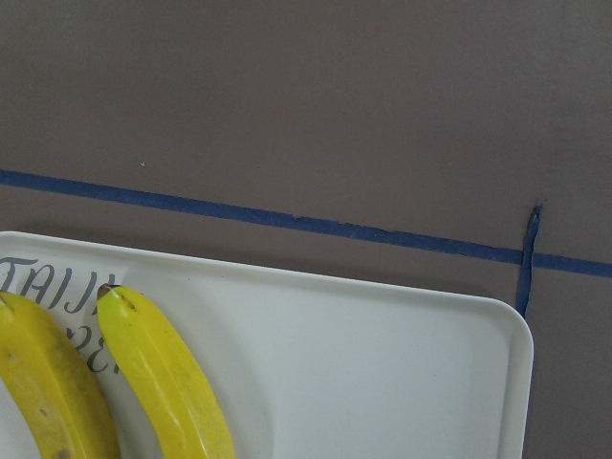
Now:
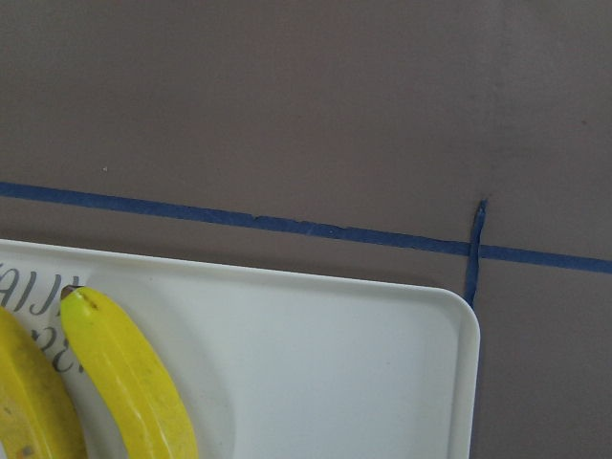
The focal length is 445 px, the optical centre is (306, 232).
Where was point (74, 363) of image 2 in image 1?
[109, 364]
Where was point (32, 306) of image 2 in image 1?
[67, 304]
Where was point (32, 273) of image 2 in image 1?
[68, 269]
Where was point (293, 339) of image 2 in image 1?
[334, 347]
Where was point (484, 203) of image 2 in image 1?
[539, 209]
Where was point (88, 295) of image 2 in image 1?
[126, 294]
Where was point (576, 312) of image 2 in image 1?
out of view
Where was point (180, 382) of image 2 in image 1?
[216, 388]
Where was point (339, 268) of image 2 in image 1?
[384, 273]
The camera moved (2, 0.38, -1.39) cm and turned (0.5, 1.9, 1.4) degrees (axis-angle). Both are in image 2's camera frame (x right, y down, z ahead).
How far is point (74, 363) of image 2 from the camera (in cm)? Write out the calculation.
Same point in image 1: (109, 364)
Lens distortion: small
Without the rotation = (109, 364) rotated by (-0.5, -1.9, -1.4) degrees = (94, 375)
Parallax in x = 94 - 74 = 20 px
Pixels from centre = 94 - 306 = -212 px
Depth = (focal length * move right - pixels from centre * move ahead) / parallax = (445 * 2 - (-212) * (-1.39)) / 20 = (890 - 294.68) / 20 = 595.32 / 20 = 29.8 cm
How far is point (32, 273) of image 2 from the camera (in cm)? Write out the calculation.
Same point in image 1: (68, 269)
Lens distortion: small
Without the rotation = (68, 269) rotated by (-0.5, -1.9, -1.4) degrees = (50, 280)
Parallax in x = 50 - 32 = 18 px
Pixels from centre = 50 - 306 = -256 px
Depth = (focal length * move right - pixels from centre * move ahead) / parallax = (445 * 2 - (-256) * (-1.39)) / 18 = (890 - 355.84) / 18 = 534.16 / 18 = 29.7 cm
